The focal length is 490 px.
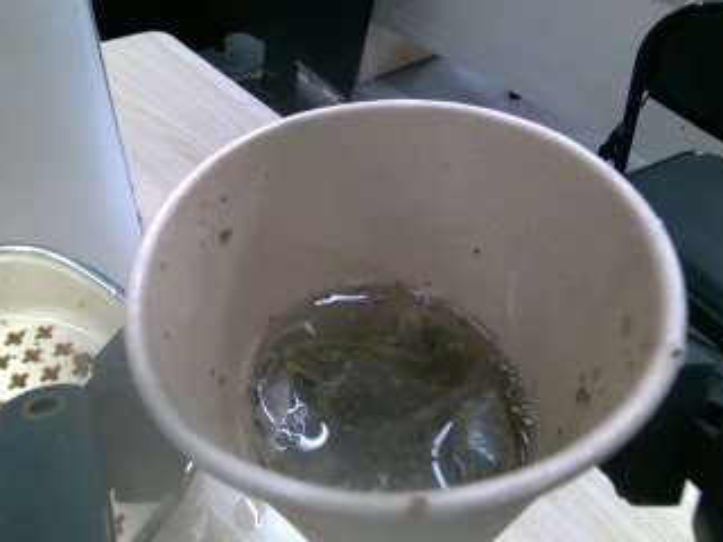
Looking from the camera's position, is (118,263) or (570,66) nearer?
(118,263)

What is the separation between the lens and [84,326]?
194 mm

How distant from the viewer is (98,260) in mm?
288

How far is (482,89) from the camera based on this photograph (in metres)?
2.021

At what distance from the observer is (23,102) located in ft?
0.678

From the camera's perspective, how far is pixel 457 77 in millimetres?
2063

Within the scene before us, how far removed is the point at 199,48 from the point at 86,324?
1680 millimetres

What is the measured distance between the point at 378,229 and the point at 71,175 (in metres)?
0.202

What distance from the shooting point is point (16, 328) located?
192mm

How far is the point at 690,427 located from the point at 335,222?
75 millimetres

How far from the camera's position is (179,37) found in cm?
153.9

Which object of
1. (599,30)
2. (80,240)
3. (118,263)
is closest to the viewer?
(80,240)

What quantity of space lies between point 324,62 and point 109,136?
4.520 ft

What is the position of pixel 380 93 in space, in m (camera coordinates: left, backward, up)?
(-0.072, -1.900, 0.685)

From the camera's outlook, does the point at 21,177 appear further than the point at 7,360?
Yes

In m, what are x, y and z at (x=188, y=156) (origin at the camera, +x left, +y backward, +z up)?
(0.161, -0.448, 0.107)

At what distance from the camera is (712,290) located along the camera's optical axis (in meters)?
0.777

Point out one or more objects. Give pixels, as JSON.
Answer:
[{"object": "cup", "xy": [407, 306]}]
